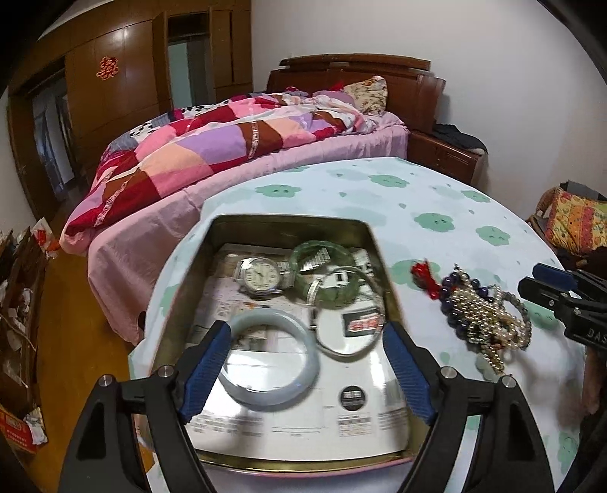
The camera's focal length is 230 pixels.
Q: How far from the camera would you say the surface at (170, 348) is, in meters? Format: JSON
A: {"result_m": 0.12}
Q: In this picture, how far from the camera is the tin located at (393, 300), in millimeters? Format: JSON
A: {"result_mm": 157}
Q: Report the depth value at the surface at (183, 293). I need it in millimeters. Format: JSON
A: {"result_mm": 143}
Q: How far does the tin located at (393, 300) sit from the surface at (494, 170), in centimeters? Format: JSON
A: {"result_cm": 190}
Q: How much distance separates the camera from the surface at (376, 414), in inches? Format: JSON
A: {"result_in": 5}
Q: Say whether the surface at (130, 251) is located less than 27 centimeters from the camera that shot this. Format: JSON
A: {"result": false}
